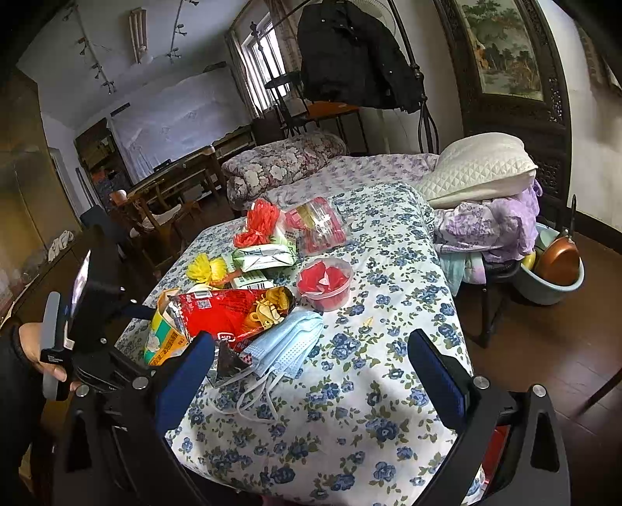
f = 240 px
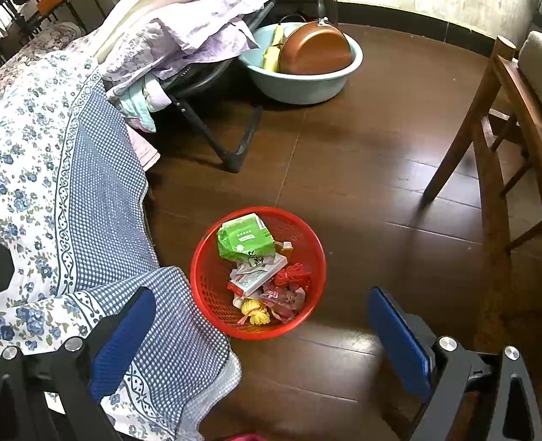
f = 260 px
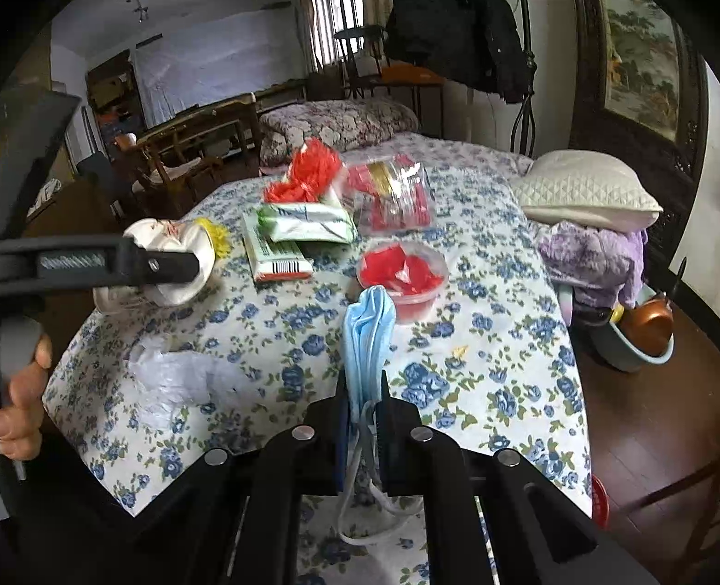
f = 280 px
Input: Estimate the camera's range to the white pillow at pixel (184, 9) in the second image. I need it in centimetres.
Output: about 32 centimeters
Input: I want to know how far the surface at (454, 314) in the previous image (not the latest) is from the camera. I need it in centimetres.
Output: about 45 centimeters
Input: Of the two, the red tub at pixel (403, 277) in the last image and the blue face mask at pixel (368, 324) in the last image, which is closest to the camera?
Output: the blue face mask
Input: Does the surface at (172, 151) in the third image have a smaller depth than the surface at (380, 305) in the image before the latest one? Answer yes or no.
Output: no
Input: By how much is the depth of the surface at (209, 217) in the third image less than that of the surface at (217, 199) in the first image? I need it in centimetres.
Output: 227 centimeters
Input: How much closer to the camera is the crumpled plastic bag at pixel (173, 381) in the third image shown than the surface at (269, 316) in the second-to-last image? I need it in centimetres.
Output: 34 centimeters
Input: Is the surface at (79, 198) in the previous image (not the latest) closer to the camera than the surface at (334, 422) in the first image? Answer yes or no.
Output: no
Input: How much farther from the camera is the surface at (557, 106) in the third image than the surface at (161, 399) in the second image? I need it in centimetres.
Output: 61 centimeters
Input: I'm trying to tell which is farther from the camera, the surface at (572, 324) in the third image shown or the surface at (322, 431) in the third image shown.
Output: the surface at (572, 324) in the third image shown
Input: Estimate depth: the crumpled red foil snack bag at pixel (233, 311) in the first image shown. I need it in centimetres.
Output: about 19 centimeters
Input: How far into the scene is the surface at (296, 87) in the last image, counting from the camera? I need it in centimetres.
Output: about 275 centimeters
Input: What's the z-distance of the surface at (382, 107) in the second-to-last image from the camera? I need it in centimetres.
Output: about 72 centimeters
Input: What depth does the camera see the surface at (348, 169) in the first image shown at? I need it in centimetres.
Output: about 133 centimeters
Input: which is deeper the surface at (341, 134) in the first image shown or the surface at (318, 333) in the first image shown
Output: the surface at (341, 134) in the first image shown
